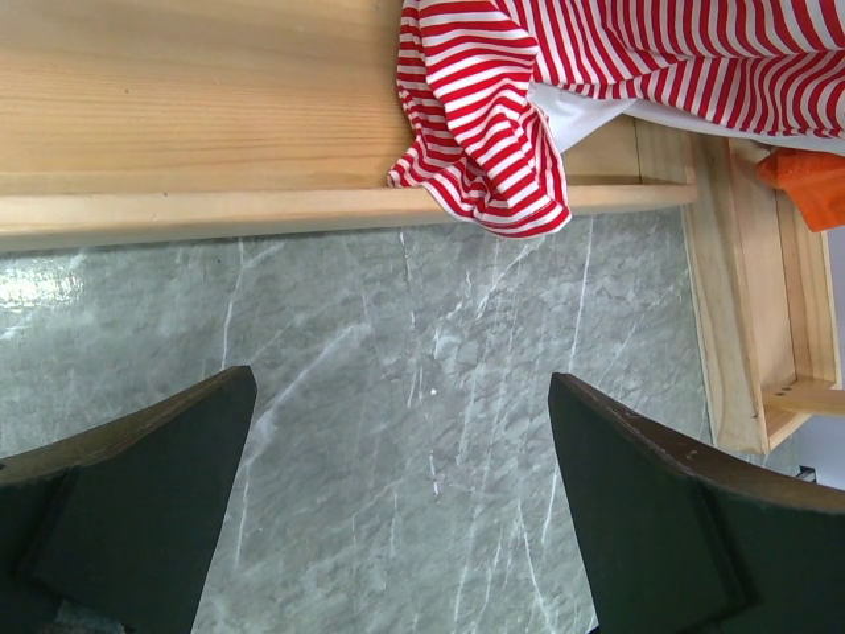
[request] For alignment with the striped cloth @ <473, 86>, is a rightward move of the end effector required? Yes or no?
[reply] yes
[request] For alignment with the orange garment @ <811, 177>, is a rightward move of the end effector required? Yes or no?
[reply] yes
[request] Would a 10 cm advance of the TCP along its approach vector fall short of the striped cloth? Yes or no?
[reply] yes
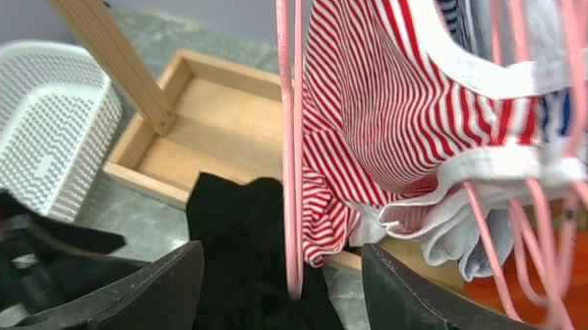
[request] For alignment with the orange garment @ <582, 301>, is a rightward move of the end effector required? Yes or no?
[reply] yes
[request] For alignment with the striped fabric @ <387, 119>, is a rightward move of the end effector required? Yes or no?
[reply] yes
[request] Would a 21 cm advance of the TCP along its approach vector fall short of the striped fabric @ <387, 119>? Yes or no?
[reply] no
